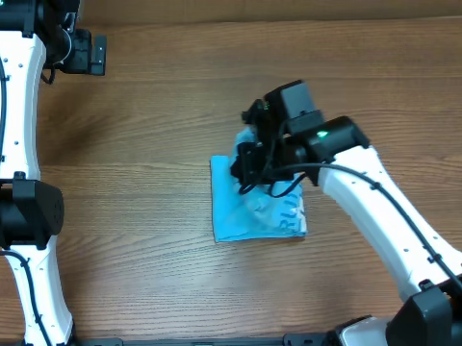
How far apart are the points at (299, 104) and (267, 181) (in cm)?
15.1
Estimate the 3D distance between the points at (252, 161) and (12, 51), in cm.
38.3
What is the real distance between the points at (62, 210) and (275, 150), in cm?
32.4
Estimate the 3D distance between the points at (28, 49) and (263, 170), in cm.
38.1
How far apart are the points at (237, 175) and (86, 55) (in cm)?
32.6
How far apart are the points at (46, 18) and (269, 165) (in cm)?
37.6
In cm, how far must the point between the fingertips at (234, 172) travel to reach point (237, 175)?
2.2
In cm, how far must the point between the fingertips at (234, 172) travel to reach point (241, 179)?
9.3
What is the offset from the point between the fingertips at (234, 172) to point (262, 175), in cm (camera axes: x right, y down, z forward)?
3.3, 0.5, -9.8
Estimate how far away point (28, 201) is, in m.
0.49
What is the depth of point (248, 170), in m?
0.69
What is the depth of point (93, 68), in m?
0.72
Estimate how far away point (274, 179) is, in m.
0.71
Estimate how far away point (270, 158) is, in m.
0.67
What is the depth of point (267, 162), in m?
0.68
